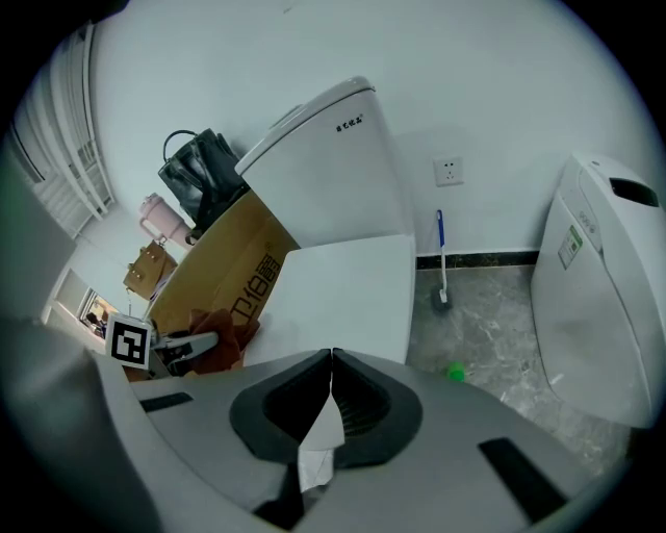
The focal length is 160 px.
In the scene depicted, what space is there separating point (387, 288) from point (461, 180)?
421 mm

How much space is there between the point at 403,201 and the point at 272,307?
395mm

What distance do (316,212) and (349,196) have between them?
97 millimetres

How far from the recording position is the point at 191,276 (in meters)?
0.324

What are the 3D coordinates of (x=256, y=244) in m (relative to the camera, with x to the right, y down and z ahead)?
(-0.260, -0.090, 0.494)

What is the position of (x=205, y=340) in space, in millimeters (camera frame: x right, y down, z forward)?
(-225, 123, 217)

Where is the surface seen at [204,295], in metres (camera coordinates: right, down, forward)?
(-0.349, 0.065, 0.352)

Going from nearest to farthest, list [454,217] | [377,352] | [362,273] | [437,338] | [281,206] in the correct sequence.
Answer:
[377,352] < [362,273] < [281,206] < [454,217] < [437,338]

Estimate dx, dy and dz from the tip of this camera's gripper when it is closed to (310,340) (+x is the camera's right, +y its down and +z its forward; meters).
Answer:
(-0.037, 0.081, 0.178)

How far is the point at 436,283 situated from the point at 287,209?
657 mm

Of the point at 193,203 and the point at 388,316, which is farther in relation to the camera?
the point at 193,203

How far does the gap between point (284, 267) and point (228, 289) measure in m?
0.183

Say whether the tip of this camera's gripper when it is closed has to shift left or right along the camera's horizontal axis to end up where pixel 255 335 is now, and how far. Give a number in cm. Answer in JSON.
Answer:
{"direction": "left", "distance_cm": 19.1}

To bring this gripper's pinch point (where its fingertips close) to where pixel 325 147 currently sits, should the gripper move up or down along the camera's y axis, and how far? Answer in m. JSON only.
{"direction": "up", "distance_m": 0.273}

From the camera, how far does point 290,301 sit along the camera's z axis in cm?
36.7

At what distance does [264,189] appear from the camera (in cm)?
35.5

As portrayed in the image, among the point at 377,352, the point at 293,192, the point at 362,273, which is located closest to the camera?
the point at 377,352

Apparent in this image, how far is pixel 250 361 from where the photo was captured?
1.033 feet

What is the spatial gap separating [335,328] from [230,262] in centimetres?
36.6

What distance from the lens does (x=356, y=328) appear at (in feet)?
0.838

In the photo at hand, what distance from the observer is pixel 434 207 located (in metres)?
0.453

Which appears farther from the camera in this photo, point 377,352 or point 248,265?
point 248,265

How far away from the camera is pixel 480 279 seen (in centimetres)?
52.8

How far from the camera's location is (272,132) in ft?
0.754

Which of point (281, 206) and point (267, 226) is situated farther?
point (267, 226)

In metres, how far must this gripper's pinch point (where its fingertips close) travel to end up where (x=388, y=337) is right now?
0.155

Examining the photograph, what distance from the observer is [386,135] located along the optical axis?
20.4cm
